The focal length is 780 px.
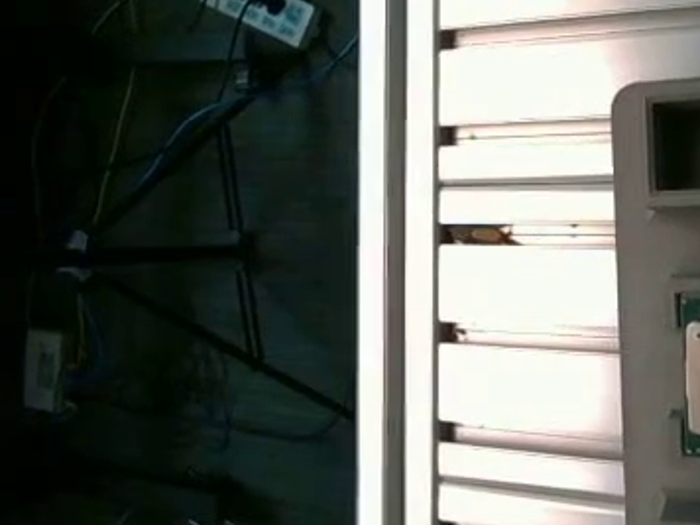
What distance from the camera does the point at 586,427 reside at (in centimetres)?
29.8

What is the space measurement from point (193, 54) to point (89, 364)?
57.7 cm

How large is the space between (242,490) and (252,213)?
0.46m

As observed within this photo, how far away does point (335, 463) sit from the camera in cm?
132.6

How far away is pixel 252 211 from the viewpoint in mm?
1345

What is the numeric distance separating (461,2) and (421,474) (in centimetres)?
19.1

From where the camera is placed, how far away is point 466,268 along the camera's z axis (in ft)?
1.03

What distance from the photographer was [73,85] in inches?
59.11

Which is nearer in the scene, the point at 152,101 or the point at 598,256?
the point at 598,256

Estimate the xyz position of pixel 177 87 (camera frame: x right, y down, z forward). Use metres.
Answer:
(-0.307, -0.317, 1.434)

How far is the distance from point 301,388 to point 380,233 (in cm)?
102.6

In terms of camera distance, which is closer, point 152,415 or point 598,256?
point 598,256

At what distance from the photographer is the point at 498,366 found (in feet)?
1.02

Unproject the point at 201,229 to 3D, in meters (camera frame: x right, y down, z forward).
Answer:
(-0.251, -0.060, 1.386)

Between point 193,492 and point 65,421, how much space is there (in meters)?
0.29

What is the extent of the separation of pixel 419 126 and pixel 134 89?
1239 mm

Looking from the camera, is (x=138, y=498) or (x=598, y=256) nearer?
(x=598, y=256)

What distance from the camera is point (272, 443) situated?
1.35 meters

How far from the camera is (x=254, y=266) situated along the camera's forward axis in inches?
52.91

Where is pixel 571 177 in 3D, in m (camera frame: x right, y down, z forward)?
(0.086, -0.033, 0.294)

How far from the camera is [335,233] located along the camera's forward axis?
132.5 centimetres
